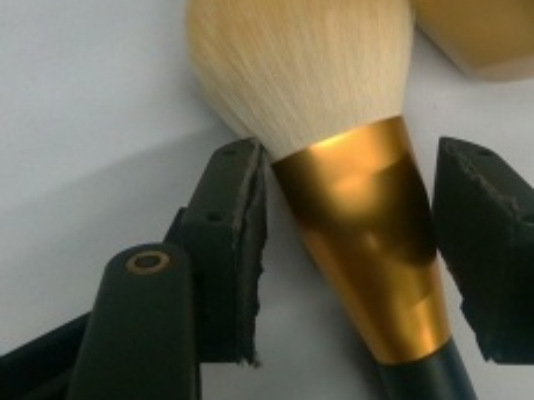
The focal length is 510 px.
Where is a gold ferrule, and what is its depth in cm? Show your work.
Position in the image: (351, 187)
Opposite edges: (335, 138), (417, 356)
Apparent size = sqrt((417 - 335)^2 + (356 - 138)^2) = 233 px
Actual size ≈ 4.1 cm
Distance from the camera = focal length * actual size / apparent size = 510 * 4.1 / 233 = 9.0 cm
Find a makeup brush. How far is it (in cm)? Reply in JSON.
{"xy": [298, 3], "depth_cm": 8.1}
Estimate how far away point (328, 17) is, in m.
0.082
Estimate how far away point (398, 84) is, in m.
0.090
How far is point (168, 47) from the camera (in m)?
0.124
